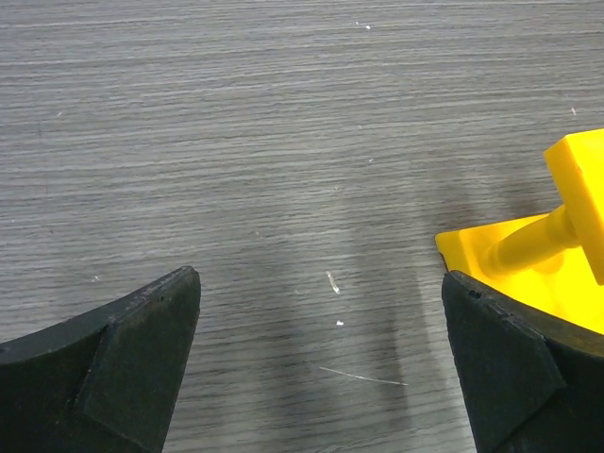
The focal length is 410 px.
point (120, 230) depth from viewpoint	0.185 meters
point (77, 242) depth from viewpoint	0.183 meters
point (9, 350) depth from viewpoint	0.079 meters
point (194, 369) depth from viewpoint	0.166 meters
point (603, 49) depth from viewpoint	0.224 meters
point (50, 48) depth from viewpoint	0.217 meters
